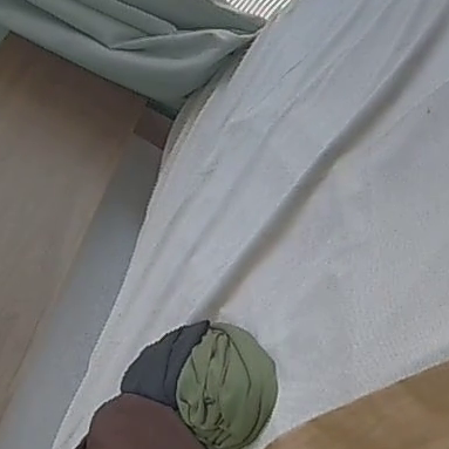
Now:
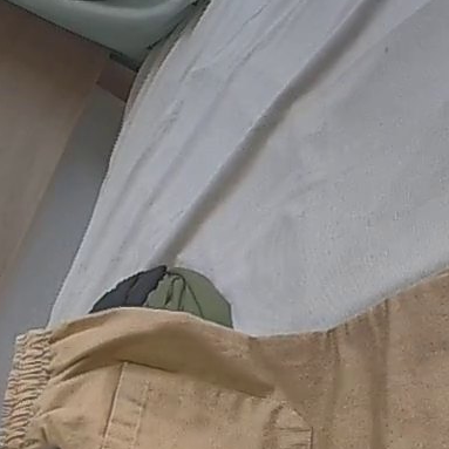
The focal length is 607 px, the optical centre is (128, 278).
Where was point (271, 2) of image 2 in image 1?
[309, 56]
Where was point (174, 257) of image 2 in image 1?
[216, 312]
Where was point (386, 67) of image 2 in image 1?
[428, 129]
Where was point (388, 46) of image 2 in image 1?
[430, 107]
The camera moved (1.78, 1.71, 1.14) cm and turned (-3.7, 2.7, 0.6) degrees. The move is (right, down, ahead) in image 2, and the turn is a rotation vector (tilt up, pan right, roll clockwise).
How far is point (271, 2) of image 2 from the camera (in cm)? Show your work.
Match in image 1: (309, 56)
Lens distortion: too large to triangulate
Estimated depth ~ 87.2 cm
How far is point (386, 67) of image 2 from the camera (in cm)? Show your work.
Match in image 1: (428, 129)
Lens distortion: too large to triangulate
Estimated depth ~ 50.5 cm
